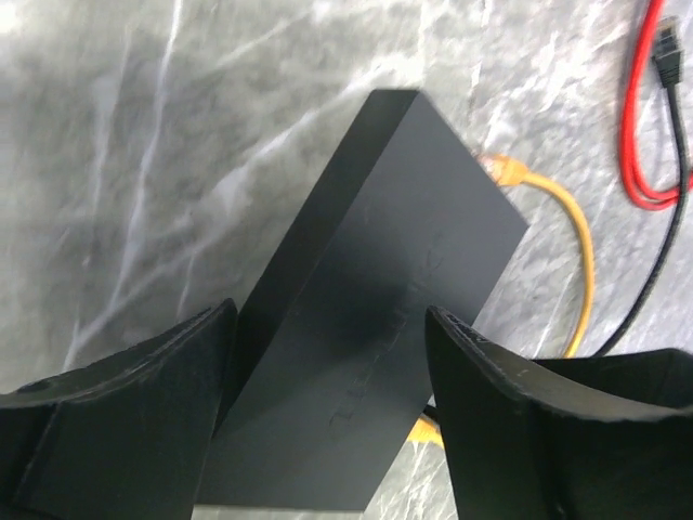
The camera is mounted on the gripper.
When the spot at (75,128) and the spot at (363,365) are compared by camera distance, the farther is the spot at (363,365).
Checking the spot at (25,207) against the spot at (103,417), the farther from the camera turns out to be the spot at (25,207).
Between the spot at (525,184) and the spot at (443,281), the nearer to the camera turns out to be the spot at (443,281).
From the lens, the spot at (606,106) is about 25.8 cm away.
